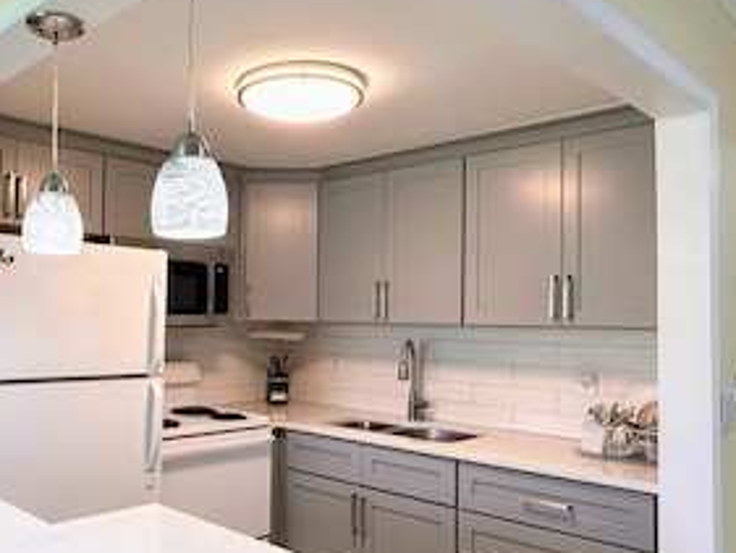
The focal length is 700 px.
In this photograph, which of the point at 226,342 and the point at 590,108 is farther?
the point at 226,342

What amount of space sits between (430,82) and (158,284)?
50.5 inches

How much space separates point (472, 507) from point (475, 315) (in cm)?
90

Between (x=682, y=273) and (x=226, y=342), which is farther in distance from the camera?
(x=226, y=342)

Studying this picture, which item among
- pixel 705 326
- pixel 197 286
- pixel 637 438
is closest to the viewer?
pixel 705 326

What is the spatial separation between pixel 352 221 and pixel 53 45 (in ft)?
8.17

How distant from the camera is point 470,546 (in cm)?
287

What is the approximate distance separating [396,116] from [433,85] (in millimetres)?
400

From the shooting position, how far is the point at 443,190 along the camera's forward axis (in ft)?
11.6

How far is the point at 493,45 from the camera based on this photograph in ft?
7.69

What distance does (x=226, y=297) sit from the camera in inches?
147

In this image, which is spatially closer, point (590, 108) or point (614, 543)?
point (614, 543)

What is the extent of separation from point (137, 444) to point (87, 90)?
1.36 meters

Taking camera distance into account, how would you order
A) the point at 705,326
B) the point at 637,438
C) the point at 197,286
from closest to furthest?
the point at 705,326 → the point at 637,438 → the point at 197,286

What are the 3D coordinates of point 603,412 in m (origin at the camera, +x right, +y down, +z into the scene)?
(0.91, 0.56, 3.10)

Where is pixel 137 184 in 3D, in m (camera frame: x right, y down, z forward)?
(-1.15, -0.45, 3.29)

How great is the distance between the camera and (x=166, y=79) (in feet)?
7.99

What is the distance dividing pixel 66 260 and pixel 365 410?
2.15 metres

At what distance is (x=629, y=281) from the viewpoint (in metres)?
3.03

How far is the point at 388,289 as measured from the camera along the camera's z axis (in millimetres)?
3664

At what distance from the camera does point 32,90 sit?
8.13 ft

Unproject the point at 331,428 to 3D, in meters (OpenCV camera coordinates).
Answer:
(-0.21, 0.74, 3.37)

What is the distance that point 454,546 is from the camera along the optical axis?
9.51 feet
